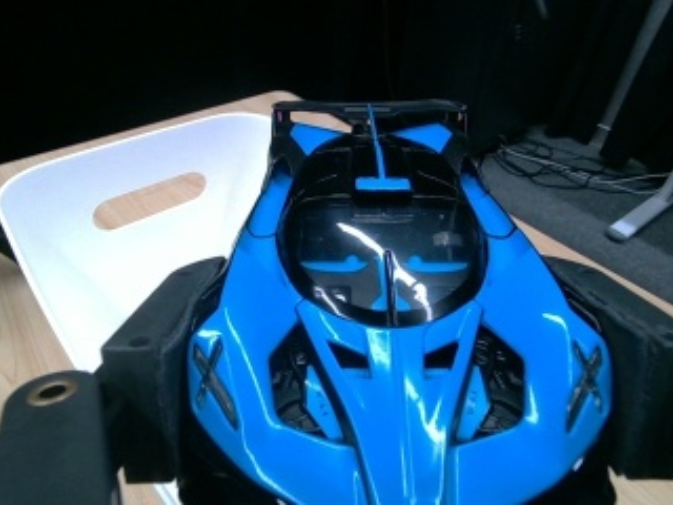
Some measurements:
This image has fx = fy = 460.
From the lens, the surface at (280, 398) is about seven centimetres away.
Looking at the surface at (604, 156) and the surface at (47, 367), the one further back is the surface at (604, 156).
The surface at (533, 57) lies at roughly one hundred seventy-three centimetres from the camera.
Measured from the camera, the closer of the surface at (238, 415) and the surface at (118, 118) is the surface at (238, 415).
